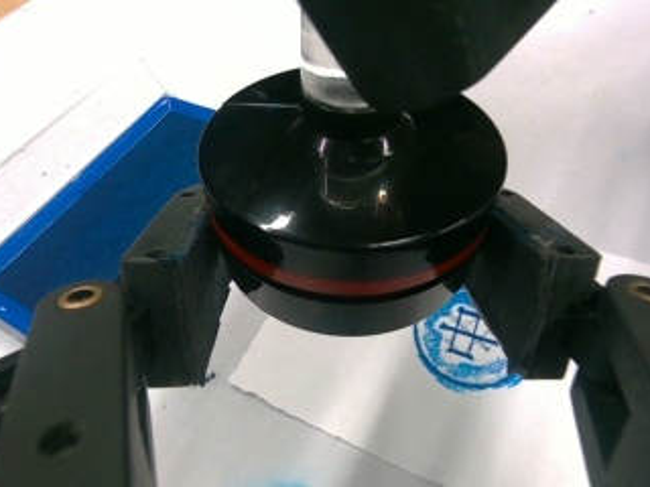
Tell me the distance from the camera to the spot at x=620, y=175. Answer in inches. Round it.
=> 8
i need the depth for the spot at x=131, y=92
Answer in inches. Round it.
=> 11
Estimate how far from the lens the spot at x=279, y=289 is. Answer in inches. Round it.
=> 3
